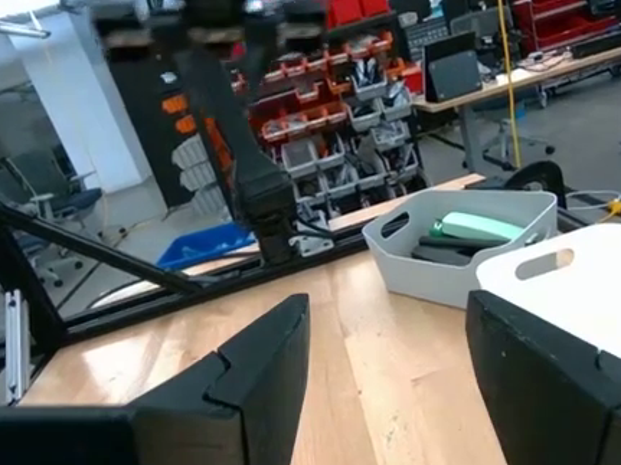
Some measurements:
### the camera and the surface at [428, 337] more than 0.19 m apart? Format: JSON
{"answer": true}

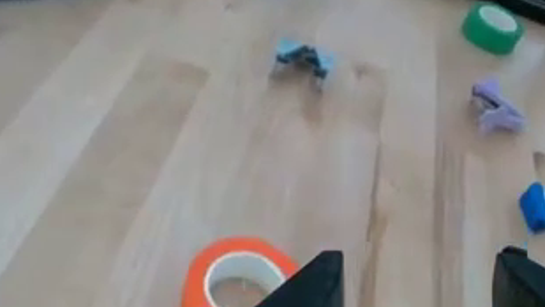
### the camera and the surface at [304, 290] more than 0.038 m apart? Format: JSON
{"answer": true}

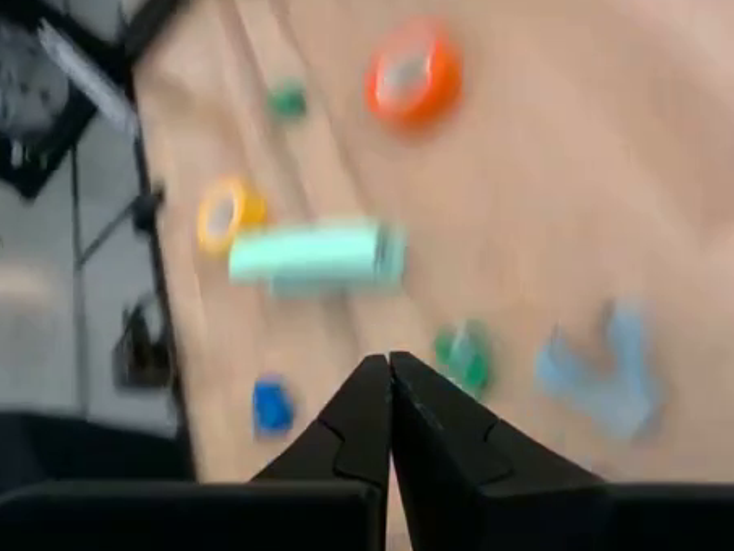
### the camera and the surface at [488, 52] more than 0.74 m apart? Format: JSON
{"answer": false}

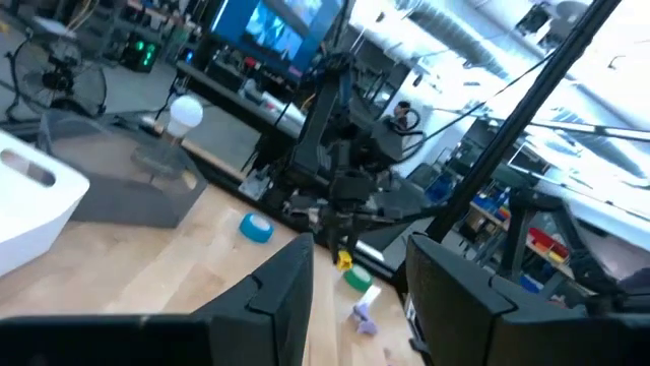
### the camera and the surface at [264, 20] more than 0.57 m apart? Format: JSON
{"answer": true}

